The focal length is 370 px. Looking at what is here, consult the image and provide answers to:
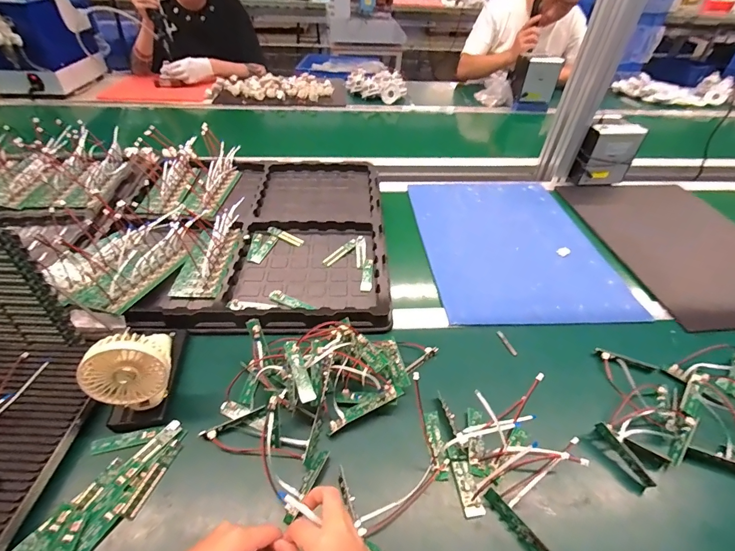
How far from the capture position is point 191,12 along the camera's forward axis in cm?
151.3

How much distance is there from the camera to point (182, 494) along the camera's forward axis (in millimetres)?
432

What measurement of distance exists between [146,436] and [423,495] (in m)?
0.350

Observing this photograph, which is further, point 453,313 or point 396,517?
point 453,313

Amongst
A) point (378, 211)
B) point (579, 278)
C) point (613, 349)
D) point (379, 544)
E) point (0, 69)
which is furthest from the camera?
point (0, 69)

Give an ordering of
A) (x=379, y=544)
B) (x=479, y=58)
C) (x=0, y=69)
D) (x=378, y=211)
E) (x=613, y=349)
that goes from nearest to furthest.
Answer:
(x=379, y=544) < (x=613, y=349) < (x=378, y=211) < (x=0, y=69) < (x=479, y=58)

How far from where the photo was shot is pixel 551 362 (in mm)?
572

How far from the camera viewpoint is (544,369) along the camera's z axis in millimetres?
564

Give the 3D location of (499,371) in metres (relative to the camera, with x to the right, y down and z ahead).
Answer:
(0.206, 0.151, 0.572)

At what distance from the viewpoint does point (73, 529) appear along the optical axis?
0.383 metres

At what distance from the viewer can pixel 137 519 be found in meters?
0.407

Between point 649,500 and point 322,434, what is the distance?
407 millimetres

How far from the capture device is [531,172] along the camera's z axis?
1.105 m

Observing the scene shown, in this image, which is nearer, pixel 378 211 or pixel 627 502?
pixel 627 502

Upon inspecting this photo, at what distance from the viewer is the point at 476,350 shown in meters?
0.589

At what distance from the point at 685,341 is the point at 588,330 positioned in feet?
0.536

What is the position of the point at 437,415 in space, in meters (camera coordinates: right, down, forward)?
(0.095, 0.190, 0.500)

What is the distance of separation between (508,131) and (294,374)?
135.5 centimetres

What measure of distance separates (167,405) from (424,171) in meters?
0.880

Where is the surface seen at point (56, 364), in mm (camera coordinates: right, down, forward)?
(-429, 123, 506)

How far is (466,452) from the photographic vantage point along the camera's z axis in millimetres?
465

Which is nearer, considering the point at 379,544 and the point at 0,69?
the point at 379,544

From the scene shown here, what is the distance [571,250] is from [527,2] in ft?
4.311
